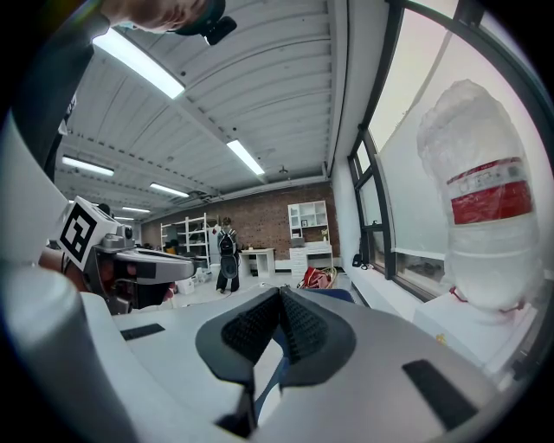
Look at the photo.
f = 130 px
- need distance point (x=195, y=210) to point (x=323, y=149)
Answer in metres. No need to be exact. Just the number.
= 5.0
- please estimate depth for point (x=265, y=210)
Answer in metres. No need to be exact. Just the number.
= 4.1
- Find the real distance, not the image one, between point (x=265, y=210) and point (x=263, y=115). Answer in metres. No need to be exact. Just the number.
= 2.7
